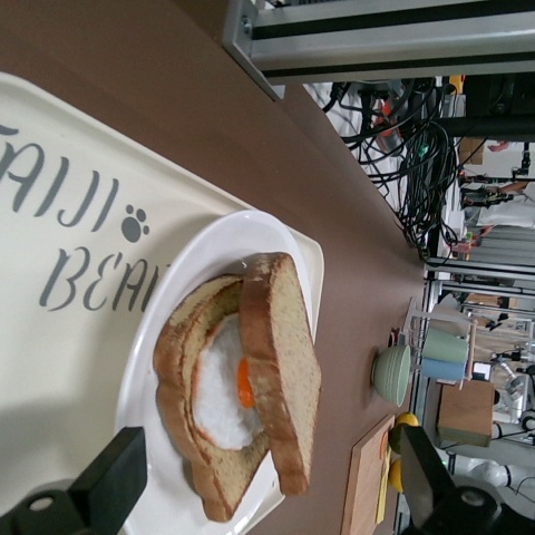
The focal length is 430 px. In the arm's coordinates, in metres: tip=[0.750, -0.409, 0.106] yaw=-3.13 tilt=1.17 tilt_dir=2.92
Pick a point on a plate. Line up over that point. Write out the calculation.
Plate: at (168, 507)
Spot straight below the gripper: (128, 395)
Offset right in the picture ~ 0.038 m
Offset up in the picture ~ -0.110 m
Picture right, in the arm's axes = (cos(yaw), sin(yaw)) = (cos(-3.13), sin(-3.13)) = (-1.000, -0.012)
Picture up, in the arm's axes = (-sin(yaw), cos(yaw)) = (0.012, -1.000)
Move = offset right * picture right + offset up * picture up = 0.038 * (-1.000, -0.012) + (-0.110) * (0.012, -1.000) = (-0.039, 0.110) m
Target = tip + move = (0.750, -0.409) + (-0.039, 0.110) = (0.711, -0.299) m
Length of the move = sqrt((-0.039)**2 + 0.110**2) = 0.117 m
Lined up already (within 0.02 m)? 0.117 >= 0.02, so no
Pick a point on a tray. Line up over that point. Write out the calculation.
Tray: at (67, 220)
Spot straight below the gripper: (128, 395)
Offset right in the picture ~ 0.011 m (measured in the arm's xy plane; from this camera angle, the point appears left of the landing spot)
Offset up in the picture ~ 0.076 m
Picture right, in the arm's axes = (cos(yaw), sin(yaw)) = (cos(-3.13), sin(-3.13)) = (-1.000, -0.012)
Picture up, in the arm's axes = (-sin(yaw), cos(yaw)) = (0.012, -1.000)
Move = offset right * picture right + offset up * picture up = 0.011 * (-1.000, -0.012) + 0.076 * (0.012, -1.000) = (-0.010, -0.076) m
Target = tip + move = (0.750, -0.409) + (-0.010, -0.076) = (0.740, -0.485) m
Length of the move = sqrt((-0.010)**2 + (-0.076)**2) = 0.077 m
Lined up already (within 0.02 m)? 0.077 >= 0.02, so no
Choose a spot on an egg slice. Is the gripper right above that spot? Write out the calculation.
Egg slice: at (227, 424)
Spot straight below the gripper: (128, 395)
Offset right in the picture ~ 0.069 m
Offset up in the picture ~ -0.062 m
Picture right, in the arm's axes = (cos(yaw), sin(yaw)) = (cos(-3.13), sin(-3.13)) = (-1.000, -0.012)
Picture up, in the arm's axes = (-sin(yaw), cos(yaw)) = (0.012, -1.000)
Move = offset right * picture right + offset up * picture up = 0.069 * (-1.000, -0.012) + (-0.062) * (0.012, -1.000) = (-0.070, 0.061) m
Target = tip + move = (0.750, -0.409) + (-0.070, 0.061) = (0.680, -0.348) m
Length of the move = sqrt((-0.070)**2 + 0.061**2) = 0.093 m
Lined up (within 0.02 m)? 0.093 >= 0.02, so no
